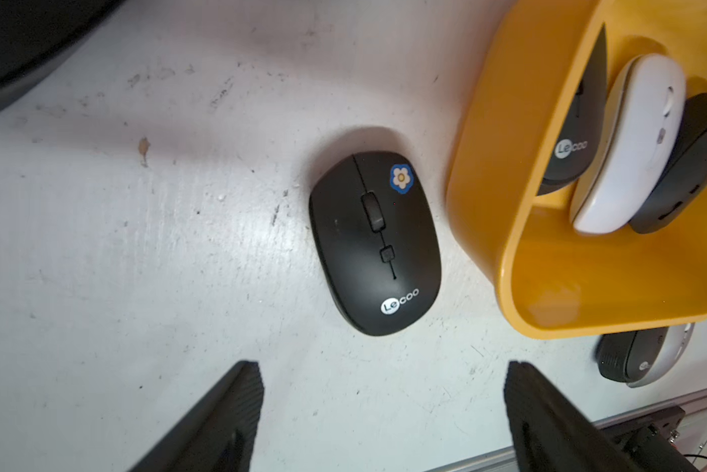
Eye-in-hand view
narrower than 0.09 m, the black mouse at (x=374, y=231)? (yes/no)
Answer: yes
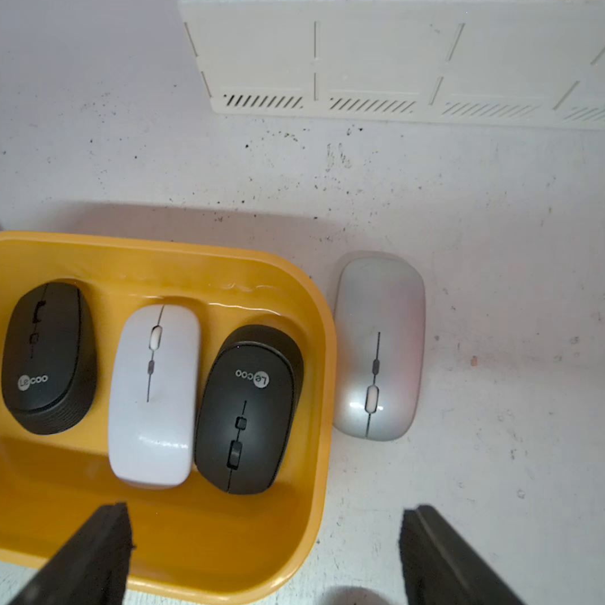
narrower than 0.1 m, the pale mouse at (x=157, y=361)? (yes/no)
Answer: yes
